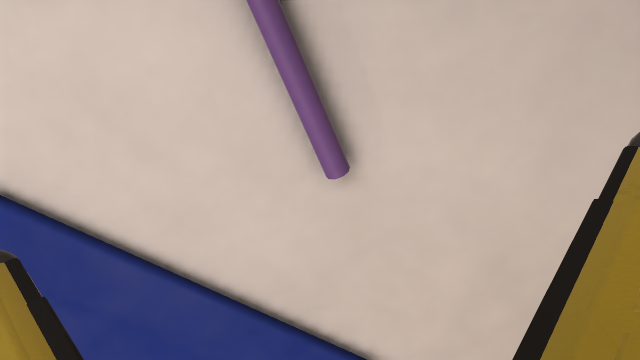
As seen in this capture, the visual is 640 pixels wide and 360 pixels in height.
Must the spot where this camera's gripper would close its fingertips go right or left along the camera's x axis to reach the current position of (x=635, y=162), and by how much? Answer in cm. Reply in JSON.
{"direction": "right", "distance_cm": 5.2}

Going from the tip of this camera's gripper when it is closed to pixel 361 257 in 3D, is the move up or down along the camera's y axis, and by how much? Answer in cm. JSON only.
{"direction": "down", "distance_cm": 2.5}

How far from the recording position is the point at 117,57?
24.6 centimetres

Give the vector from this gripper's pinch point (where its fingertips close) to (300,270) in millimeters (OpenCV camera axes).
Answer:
(-11, 33, 189)

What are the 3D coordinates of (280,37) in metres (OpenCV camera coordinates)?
(-0.016, -0.056, 0.233)

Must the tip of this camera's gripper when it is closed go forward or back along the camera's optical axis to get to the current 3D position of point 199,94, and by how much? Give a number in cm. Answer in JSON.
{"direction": "forward", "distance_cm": 13.8}

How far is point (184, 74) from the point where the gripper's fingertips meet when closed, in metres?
0.157

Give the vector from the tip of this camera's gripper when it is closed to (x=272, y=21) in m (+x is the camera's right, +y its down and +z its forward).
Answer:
(-0.019, -0.077, 0.112)

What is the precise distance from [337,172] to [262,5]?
8.0cm

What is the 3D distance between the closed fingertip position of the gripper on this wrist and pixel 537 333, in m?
0.052

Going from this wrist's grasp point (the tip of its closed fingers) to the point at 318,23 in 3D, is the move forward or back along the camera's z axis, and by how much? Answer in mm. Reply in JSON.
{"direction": "forward", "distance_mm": 125}

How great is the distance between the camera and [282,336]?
1.046 ft

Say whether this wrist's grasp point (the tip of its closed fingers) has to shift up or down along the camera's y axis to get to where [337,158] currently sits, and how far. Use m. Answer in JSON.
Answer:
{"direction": "up", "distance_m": 0.024}

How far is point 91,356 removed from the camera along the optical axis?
32.0cm

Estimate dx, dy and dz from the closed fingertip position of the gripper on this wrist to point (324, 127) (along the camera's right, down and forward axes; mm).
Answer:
(1, -37, 137)

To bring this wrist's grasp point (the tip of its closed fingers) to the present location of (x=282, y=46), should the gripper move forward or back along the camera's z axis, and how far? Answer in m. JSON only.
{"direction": "forward", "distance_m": 0.117}

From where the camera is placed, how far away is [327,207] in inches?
11.34

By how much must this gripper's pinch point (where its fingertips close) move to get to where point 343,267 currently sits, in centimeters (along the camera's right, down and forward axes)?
(1.2, 3.1, 19.0)
